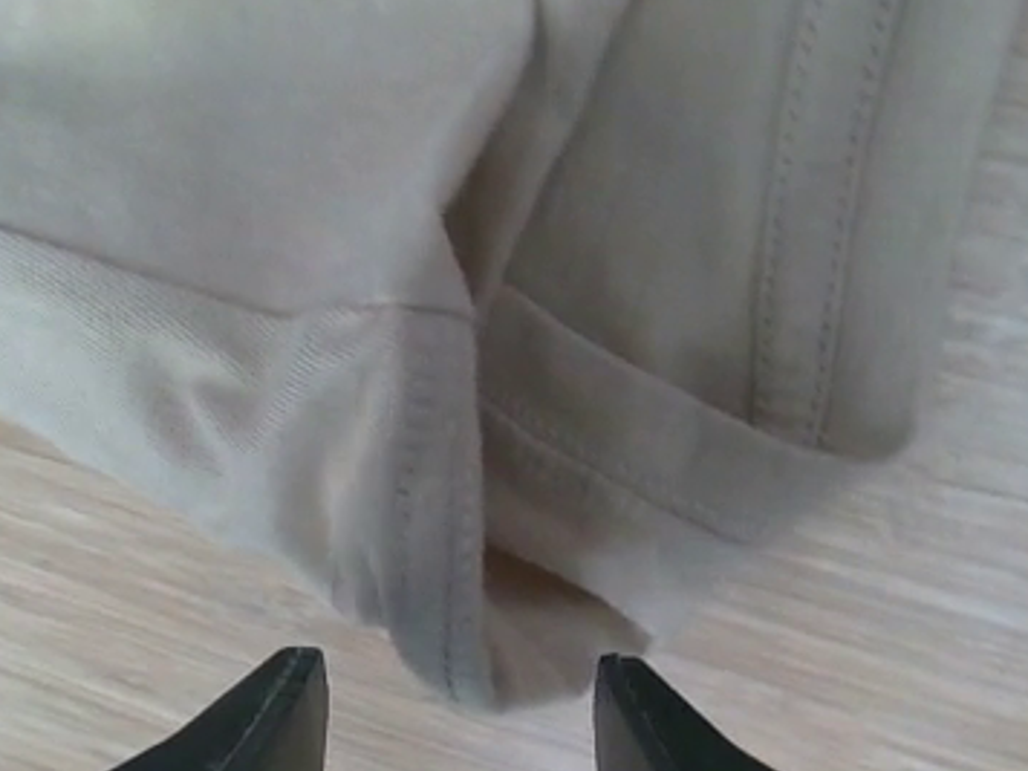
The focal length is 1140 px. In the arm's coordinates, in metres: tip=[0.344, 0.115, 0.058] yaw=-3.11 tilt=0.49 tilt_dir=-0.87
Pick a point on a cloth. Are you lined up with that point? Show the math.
Cloth: pixel (466, 218)
Where the gripper would land: (463, 656)
Error right in the image ≈ -0.009 m
Error up in the image ≈ 0.051 m
Image right, in the arm's axes = (cos(yaw), sin(yaw)) = (cos(-3.11), sin(-3.11)) = (-1.000, -0.032)
Image up, in the arm's axes = (-sin(yaw), cos(yaw)) = (0.032, -1.000)
Move = error right · image right + error up · image up = -0.009 · (-1.000, -0.032) + 0.051 · (0.032, -1.000) = (0.011, -0.051) m
Goal = tip + move = (0.344, 0.115) + (0.011, -0.051) = (0.355, 0.064) m
Distance to move = √(0.011² + (-0.051)²) = 0.052 m
Lined up (within 0.02 m)? 0.052 ≥ 0.02, so no
